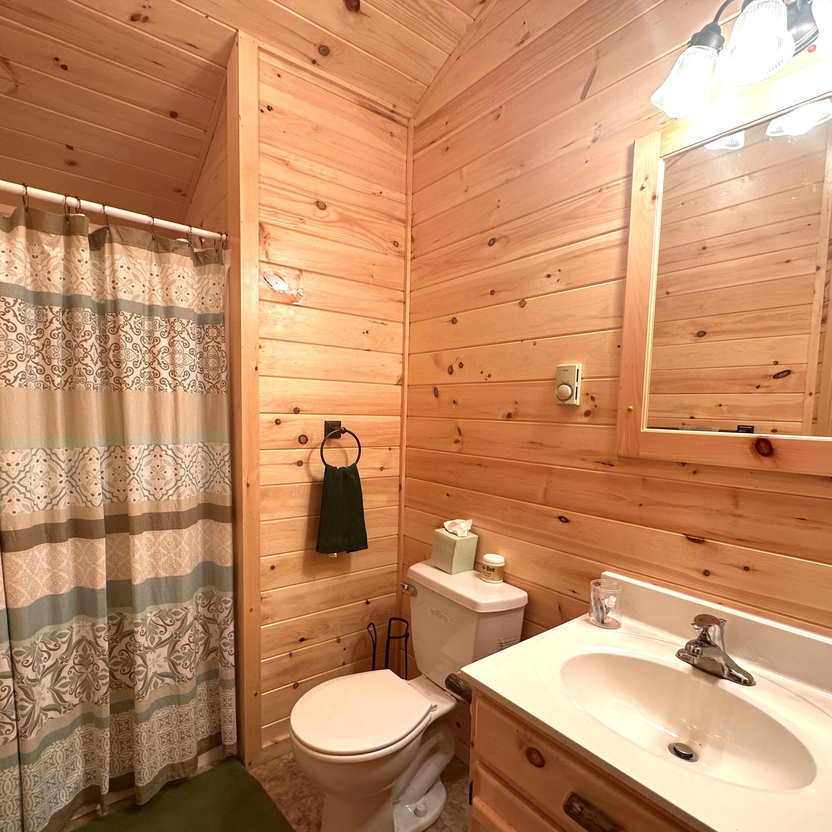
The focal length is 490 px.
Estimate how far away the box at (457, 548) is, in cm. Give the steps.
Endpoints: (431, 551), (476, 551)
True span ≈ 16.2 cm
Span in pixels = 476 - 431 = 45 px
Distance from the camera = focal length * true span / span in pixels = 490 * 16.2 / 45 = 176.4 cm
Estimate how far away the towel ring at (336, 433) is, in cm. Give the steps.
Endpoints: (327, 420), (327, 467)
True span ≈ 18.2 cm
Span in pixels = 467 - 420 = 47 px
Distance from the camera = focal length * true span / span in pixels = 490 * 18.2 / 47 = 189.7 cm
